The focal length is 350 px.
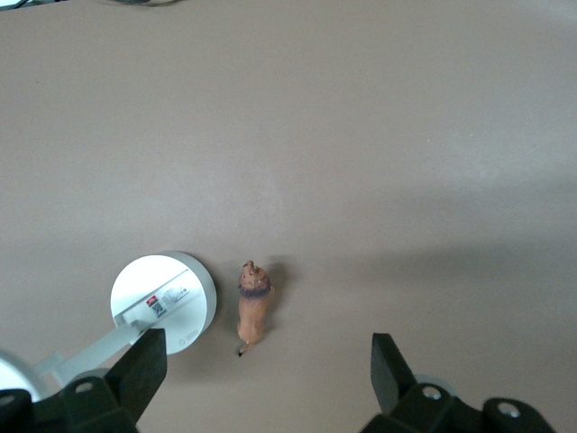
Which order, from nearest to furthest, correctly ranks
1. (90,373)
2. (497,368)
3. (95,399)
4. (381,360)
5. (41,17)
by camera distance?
(95,399), (381,360), (90,373), (497,368), (41,17)

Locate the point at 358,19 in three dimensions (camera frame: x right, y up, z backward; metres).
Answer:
(0.077, 0.230, -0.398)

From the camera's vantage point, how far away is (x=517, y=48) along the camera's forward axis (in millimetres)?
382

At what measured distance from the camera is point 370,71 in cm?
39.9

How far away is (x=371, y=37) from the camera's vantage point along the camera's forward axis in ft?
1.303

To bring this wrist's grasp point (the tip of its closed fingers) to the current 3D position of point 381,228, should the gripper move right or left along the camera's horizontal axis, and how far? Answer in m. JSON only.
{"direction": "right", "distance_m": 0.116}

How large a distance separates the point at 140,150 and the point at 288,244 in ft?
0.712

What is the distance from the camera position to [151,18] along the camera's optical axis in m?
0.422

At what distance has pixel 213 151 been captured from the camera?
422 mm

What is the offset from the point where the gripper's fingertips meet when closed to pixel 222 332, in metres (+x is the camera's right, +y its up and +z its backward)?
(-0.076, -0.077, -0.270)

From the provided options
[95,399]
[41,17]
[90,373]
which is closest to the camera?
[95,399]

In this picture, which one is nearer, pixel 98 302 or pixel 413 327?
pixel 413 327

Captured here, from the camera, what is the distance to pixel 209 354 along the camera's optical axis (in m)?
0.437

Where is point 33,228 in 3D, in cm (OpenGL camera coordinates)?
(-33.6, -1.1, -45.2)

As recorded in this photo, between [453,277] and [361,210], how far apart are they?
0.432 ft

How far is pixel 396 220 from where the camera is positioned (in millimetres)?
405

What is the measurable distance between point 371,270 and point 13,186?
0.469 meters

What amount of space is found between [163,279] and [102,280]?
104mm

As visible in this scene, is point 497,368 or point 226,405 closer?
point 497,368

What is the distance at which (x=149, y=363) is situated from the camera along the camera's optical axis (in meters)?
0.133

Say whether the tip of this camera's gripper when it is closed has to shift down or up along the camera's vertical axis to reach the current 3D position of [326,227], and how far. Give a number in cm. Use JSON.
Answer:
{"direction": "up", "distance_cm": 5.3}

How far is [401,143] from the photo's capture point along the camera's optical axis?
1.312 ft

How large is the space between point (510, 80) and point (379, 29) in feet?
0.516

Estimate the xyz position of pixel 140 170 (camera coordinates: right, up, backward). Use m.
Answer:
(-0.188, 0.063, -0.433)

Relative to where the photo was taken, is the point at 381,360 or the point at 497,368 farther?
the point at 497,368

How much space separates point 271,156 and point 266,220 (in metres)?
0.076

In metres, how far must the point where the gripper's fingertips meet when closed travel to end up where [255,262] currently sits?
0.263
